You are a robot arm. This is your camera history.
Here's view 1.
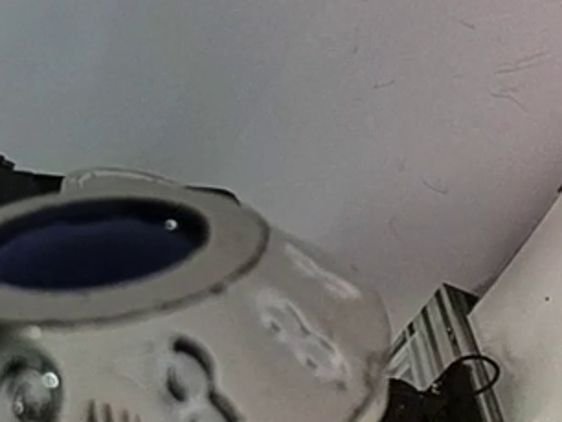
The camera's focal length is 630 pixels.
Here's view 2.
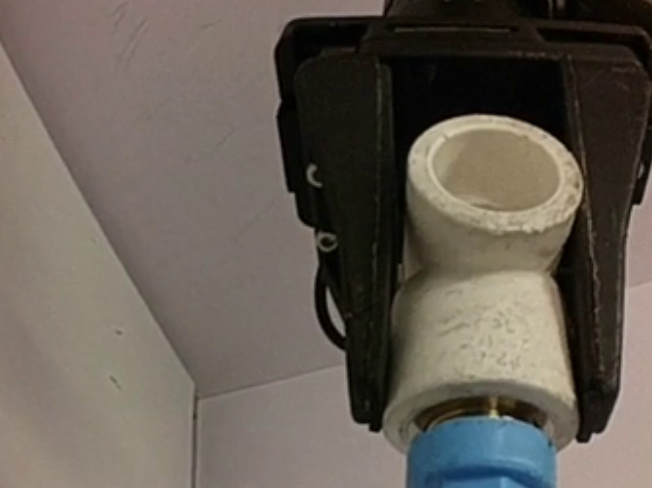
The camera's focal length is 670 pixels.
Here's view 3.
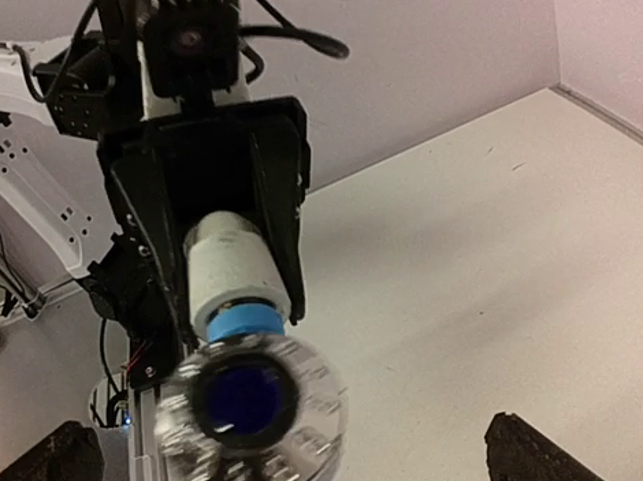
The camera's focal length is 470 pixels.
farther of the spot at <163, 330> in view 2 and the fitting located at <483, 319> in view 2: spot at <163, 330> in view 2
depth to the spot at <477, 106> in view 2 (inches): 6
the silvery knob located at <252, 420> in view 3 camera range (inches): 3
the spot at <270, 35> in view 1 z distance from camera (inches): 22
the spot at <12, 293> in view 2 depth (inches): 19
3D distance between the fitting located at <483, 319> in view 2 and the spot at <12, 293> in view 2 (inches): 18
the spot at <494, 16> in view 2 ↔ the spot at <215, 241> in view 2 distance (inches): 24
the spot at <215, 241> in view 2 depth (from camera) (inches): 29
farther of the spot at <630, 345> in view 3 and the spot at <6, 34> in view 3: spot at <6, 34> in view 3
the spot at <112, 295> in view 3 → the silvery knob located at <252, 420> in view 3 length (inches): 19
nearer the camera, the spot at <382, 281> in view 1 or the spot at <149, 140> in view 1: spot at <149, 140> in view 1
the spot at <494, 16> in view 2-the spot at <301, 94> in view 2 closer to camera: spot at <301, 94> in view 2
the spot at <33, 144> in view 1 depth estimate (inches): 24
